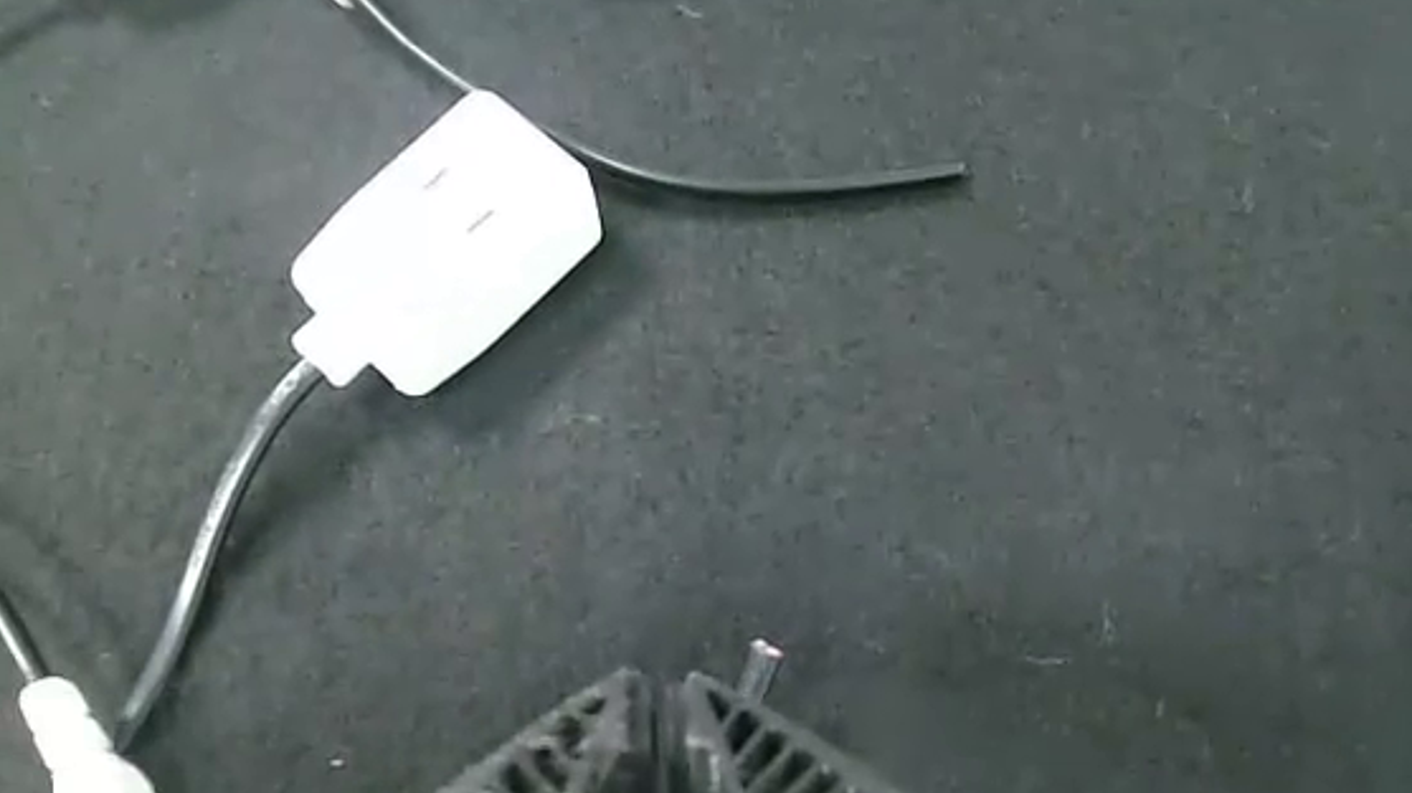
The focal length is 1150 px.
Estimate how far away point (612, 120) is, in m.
0.221
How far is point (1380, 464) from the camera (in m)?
0.193
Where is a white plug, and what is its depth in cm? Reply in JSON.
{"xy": [472, 224], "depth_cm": 19.6}
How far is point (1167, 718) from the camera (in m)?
0.186
